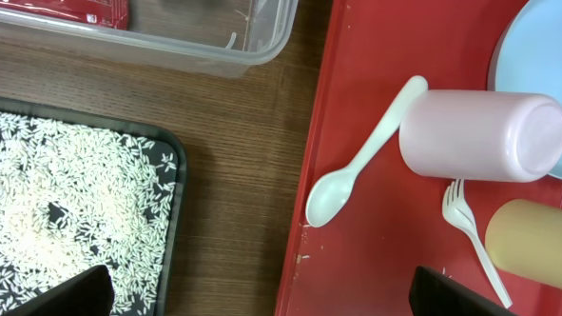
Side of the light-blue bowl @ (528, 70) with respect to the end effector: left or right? To grasp the light-blue bowl, the jaws have to slide right.
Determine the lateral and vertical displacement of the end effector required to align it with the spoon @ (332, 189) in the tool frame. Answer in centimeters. The sideways and vertical offset from the gripper's axis to the spoon @ (332, 189) is 5.8 centimeters to the right and 5.6 centimeters down.
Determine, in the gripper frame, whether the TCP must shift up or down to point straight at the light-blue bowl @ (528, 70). To aim directly at the light-blue bowl @ (528, 70), the end effector must shift, in its own frame, up.
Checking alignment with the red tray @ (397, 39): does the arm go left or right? The side of the gripper that the red tray is on is the right.
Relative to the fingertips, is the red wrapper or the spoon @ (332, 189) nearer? Between the spoon and the red wrapper, the end-of-arm tool is nearest to the spoon.
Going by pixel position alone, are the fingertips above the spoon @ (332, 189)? No.
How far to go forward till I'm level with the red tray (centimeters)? Looking down the gripper's axis, the fingertips are behind the red tray by 21.9 centimeters.
